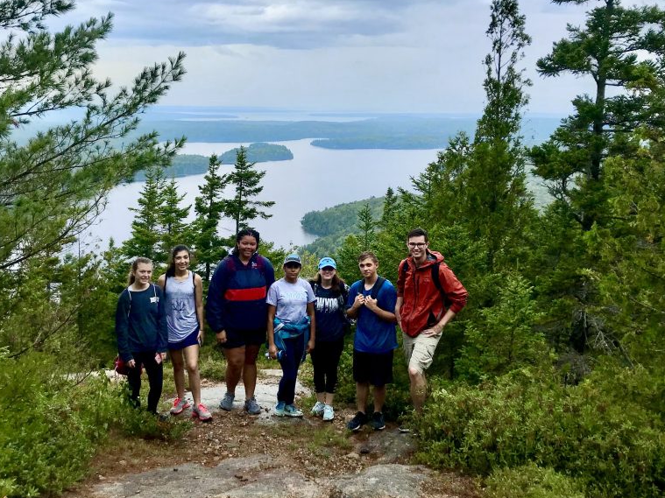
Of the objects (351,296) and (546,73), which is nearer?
(351,296)

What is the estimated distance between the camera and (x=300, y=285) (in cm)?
681

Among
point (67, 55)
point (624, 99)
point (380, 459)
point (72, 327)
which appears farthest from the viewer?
point (624, 99)

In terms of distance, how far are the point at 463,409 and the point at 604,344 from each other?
10.5 meters

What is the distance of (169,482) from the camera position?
5.14 meters

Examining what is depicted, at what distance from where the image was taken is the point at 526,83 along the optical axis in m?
11.0

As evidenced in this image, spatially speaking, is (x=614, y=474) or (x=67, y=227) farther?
(x=67, y=227)

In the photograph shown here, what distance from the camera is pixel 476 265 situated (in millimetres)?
8148

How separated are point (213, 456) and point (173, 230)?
2093cm

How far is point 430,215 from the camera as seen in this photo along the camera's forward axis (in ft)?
32.5

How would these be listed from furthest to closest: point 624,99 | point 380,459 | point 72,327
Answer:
point 624,99
point 72,327
point 380,459

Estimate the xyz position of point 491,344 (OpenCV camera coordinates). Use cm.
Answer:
(200, 119, 717)

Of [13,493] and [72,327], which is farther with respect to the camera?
[72,327]

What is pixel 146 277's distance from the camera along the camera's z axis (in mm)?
6181

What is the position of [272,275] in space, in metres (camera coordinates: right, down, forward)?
(-0.75, 0.32, 7.03)

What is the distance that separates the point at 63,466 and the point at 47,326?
10.8ft

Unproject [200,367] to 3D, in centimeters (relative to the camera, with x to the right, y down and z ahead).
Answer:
(-275, 244, 1167)

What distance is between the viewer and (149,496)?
15.6 feet

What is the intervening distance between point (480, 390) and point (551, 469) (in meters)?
1.32

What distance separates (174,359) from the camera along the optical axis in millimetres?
6934

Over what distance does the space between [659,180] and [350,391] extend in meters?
5.54

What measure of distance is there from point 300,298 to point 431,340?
1.60 meters

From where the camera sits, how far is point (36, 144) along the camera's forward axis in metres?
6.28
